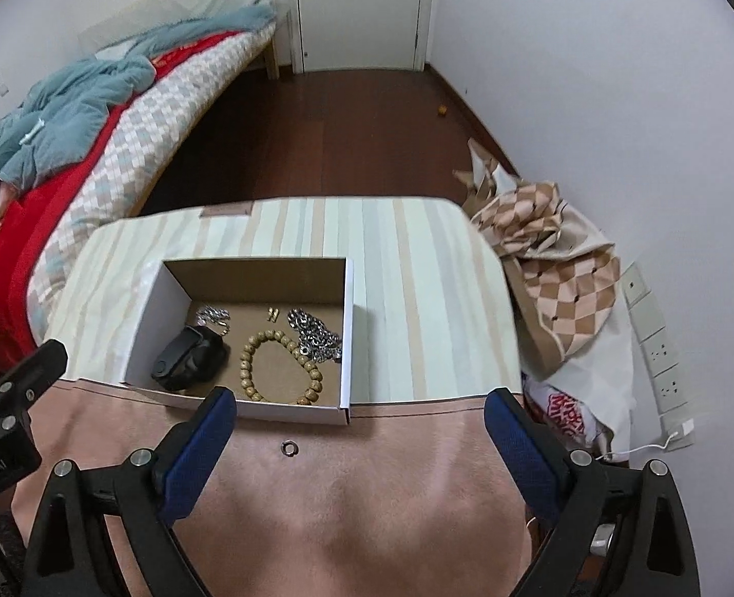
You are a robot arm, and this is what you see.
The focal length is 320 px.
**What is the true 3D distance from point (x=123, y=141) to the open white cardboard box at (x=144, y=328)?**
22.0 inches

**I'd like the distance from the camera to point (x=200, y=312).**
11.5 inches

**Is the open white cardboard box at (x=144, y=328) at less than 20 inches from the camera?**
Yes

**Which one is more distant from the lens: point (x=295, y=153) or point (x=559, y=148)?**
Point (x=295, y=153)

**i need the depth for point (x=592, y=290)**
22.2 inches

**How far back from the lens is point (x=120, y=169)?**
17.2 inches

**How far back from the lens is point (x=123, y=141)?**
18.4 inches

